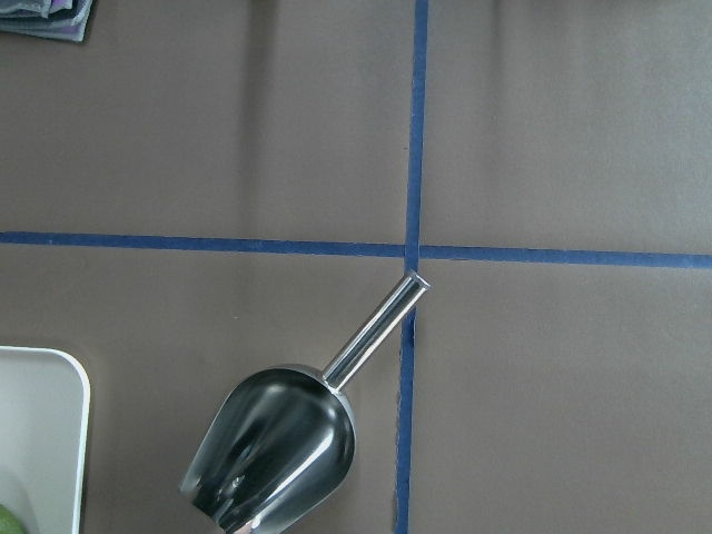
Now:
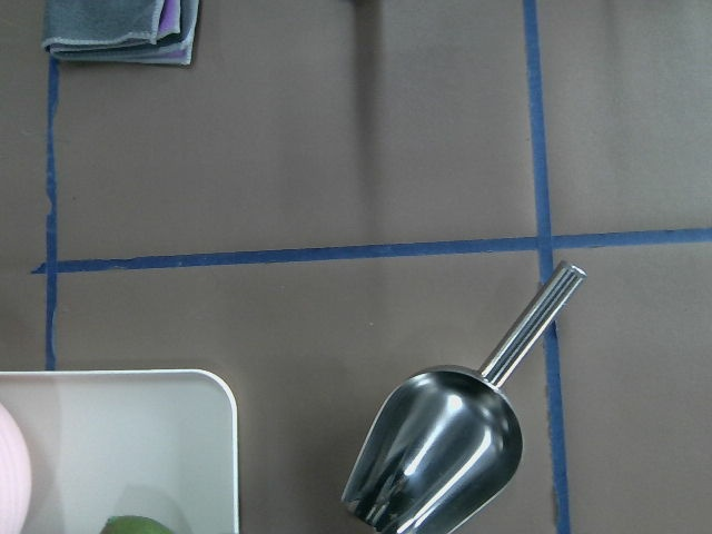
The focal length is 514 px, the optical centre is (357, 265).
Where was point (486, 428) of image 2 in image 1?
[329, 429]
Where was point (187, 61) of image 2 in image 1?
[79, 38]
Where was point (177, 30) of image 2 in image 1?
[69, 6]
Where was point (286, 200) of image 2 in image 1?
[164, 186]
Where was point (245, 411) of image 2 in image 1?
[100, 395]
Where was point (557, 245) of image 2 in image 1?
[423, 255]
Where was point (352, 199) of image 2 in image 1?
[229, 191]
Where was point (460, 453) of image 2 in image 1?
[298, 452]
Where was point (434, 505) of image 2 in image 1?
[270, 503]
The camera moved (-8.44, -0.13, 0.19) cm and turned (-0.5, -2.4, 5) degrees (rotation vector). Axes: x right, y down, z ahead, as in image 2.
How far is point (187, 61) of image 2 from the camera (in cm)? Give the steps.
In image 1: (79, 38)
Lens distortion: small
Corrected for the turn = (79, 38) rotated by (0.5, 2.4, -5) degrees = (87, 61)
Shift in x = 87 - 187 = -100 px
Pixels from centre = 87 - 357 = -270 px
Depth = (focal length * move right - pixels from centre * move ahead) / shift = (514 * (-8.44) - (-270) * 0.19) / (-100) = (-4338.16 - (-51.3)) / (-100) = -4286.86 / (-100) = 42.9 cm
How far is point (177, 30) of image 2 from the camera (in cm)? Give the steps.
In image 1: (69, 6)
Lens distortion: small
Corrected for the turn = (69, 6) rotated by (0.5, 2.4, -5) degrees = (74, 31)
Shift in x = 74 - 177 = -103 px
Pixels from centre = 74 - 357 = -283 px
Depth = (focal length * move right - pixels from centre * move ahead) / shift = (514 * (-8.44) - (-283) * 0.19) / (-103) = (-4338.16 - (-53.77)) / (-103) = -4284.39 / (-103) = 41.6 cm
